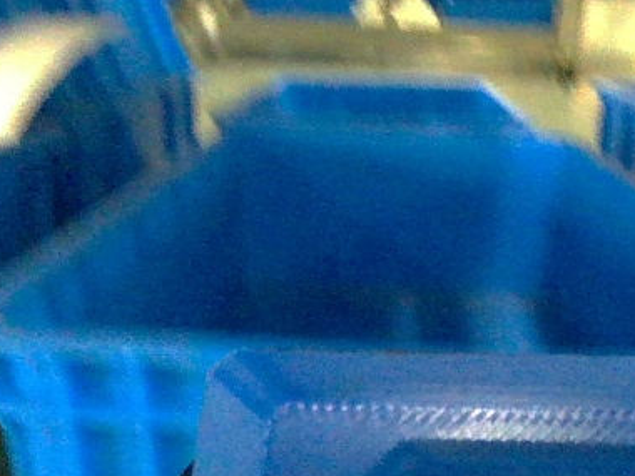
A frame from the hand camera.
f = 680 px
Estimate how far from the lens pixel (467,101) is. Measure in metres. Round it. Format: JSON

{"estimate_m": 1.00}

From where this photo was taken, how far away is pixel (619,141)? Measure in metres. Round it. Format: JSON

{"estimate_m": 0.90}

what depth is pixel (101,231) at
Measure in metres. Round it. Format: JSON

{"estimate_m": 0.33}

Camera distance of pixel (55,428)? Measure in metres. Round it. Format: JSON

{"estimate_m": 0.23}

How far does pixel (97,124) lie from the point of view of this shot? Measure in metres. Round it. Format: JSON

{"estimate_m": 0.70}

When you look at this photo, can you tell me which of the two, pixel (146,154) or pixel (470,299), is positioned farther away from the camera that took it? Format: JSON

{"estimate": "pixel (146,154)"}

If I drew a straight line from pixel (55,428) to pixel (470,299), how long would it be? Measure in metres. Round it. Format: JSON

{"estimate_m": 0.46}

